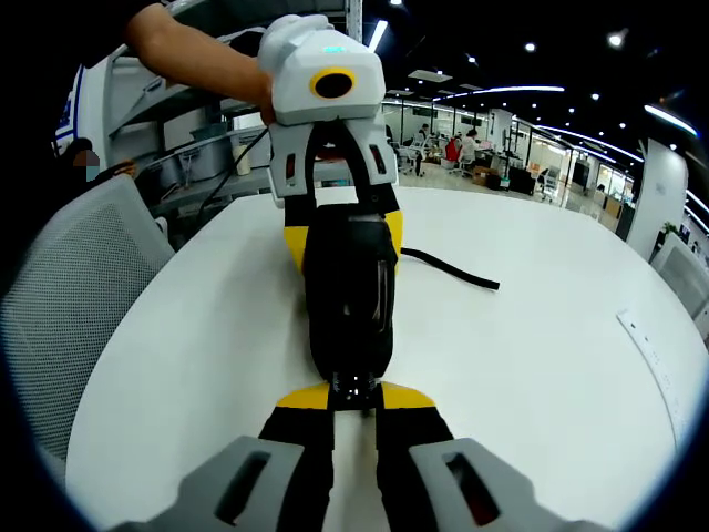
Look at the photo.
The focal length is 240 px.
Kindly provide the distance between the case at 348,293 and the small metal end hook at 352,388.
Approximately 50 mm.
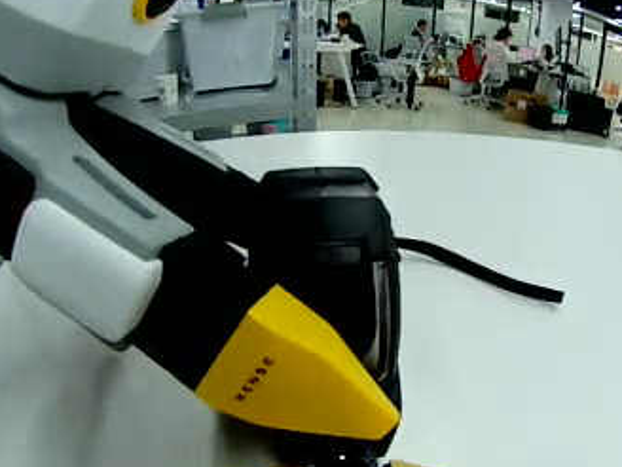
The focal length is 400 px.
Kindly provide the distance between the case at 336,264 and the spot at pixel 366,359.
Approximately 28 mm.
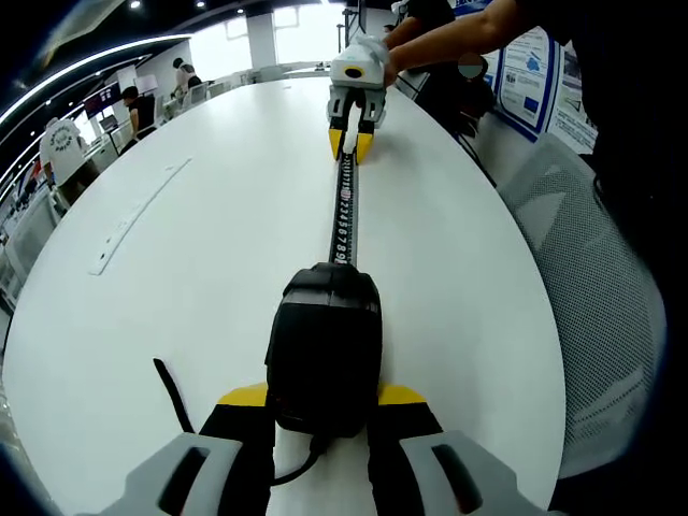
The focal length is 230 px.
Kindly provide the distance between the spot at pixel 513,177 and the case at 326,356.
Approximately 405 mm.
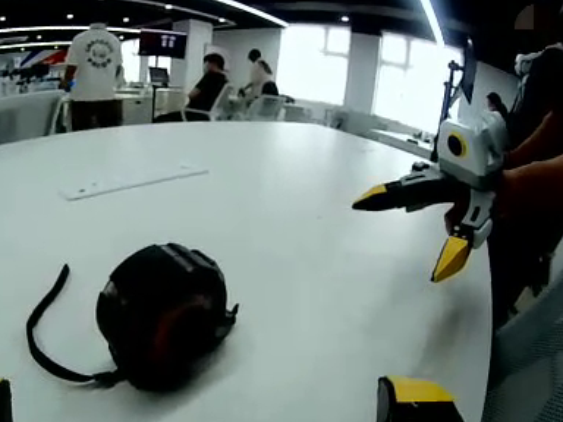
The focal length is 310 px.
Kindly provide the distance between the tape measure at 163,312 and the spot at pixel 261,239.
Approximately 236 mm.
